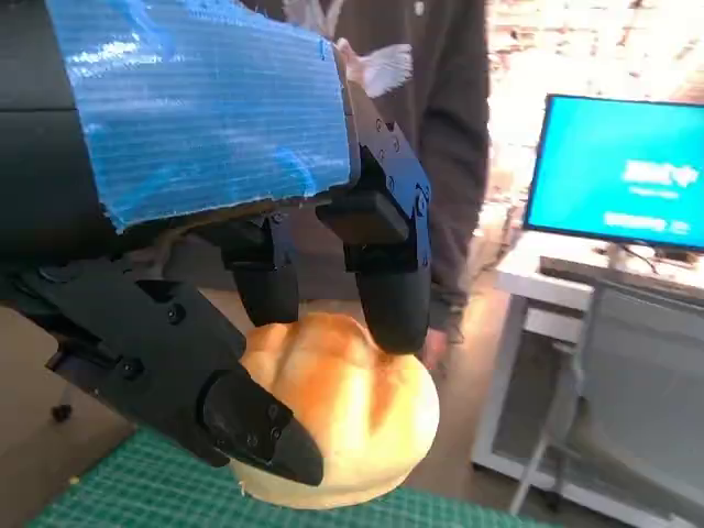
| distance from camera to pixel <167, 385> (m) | 0.090 |
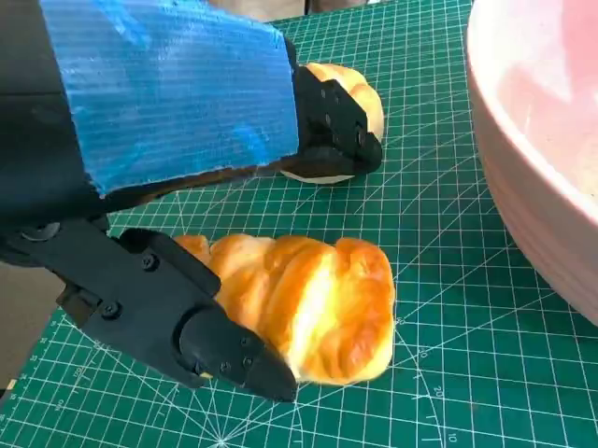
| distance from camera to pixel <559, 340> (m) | 0.138 |
